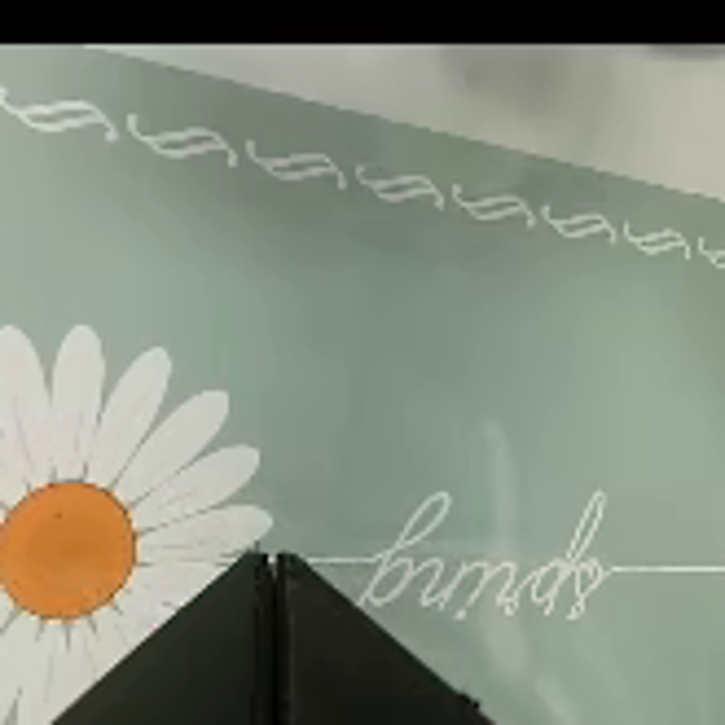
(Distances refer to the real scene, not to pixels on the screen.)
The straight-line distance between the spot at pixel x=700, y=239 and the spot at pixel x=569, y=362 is 7.1cm.
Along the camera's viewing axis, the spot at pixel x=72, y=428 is 27.7cm out.
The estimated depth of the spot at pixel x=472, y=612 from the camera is 34.3cm.
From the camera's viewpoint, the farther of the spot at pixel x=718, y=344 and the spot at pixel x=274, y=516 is the spot at pixel x=718, y=344.
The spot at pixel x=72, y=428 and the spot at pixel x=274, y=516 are 6.6cm apart.
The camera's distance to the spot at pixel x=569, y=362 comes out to 35.8cm.
